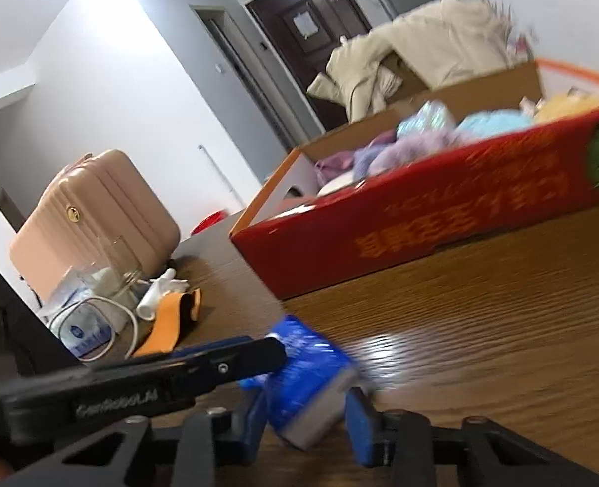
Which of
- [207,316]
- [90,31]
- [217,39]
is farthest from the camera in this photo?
[217,39]

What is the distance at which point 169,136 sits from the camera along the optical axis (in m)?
2.703

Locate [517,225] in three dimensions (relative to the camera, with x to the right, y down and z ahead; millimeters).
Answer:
(140, -17, 211)

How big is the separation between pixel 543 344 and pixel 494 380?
0.100 feet

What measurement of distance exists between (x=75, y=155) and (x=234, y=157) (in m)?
1.616

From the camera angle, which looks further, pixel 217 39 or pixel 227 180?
pixel 217 39

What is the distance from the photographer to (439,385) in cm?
15.6

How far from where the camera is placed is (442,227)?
226 mm

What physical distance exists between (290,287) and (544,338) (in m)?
0.186

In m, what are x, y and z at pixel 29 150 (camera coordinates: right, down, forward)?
(-2.745, -1.104, 2.999)

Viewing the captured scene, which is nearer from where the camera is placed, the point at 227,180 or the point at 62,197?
the point at 62,197

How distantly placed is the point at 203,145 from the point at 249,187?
486mm

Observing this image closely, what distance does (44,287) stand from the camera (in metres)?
0.558

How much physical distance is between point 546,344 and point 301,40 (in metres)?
4.666

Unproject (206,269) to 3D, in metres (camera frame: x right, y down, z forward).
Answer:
(-0.121, 0.032, 0.474)

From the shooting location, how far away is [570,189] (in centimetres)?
18.7

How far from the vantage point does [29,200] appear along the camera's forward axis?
11.083 ft

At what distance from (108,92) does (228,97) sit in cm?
99.9

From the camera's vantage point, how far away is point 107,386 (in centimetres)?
12.6

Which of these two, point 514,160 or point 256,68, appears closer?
point 514,160

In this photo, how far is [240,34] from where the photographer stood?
11.667 ft

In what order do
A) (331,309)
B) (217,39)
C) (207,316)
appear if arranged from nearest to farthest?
(331,309)
(207,316)
(217,39)

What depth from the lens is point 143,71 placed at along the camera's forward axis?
7.986ft
